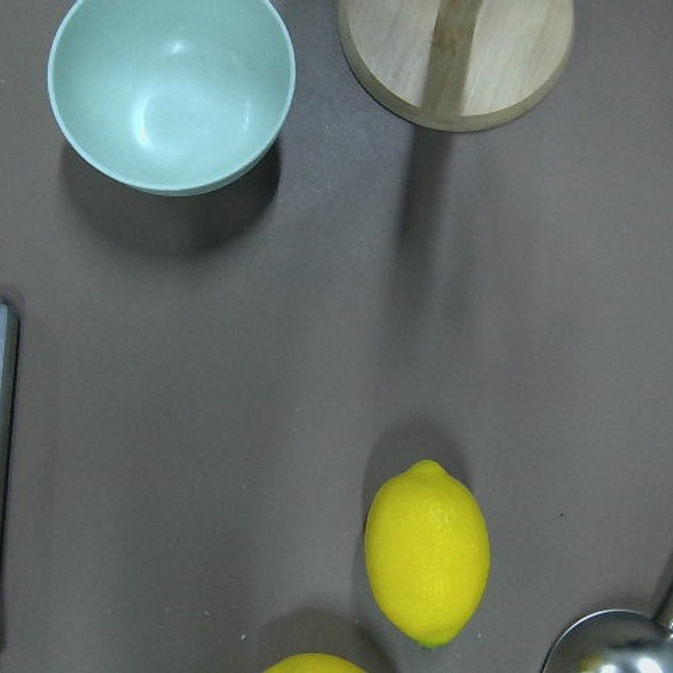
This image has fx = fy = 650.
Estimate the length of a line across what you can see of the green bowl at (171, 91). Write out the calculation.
True size ≈ 13.0 cm
Edges: (49, 97), (292, 97)
Size in pixels = 292 − 49 = 243 px
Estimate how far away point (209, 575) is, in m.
0.37
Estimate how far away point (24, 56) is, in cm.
41.0
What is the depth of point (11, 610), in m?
0.37
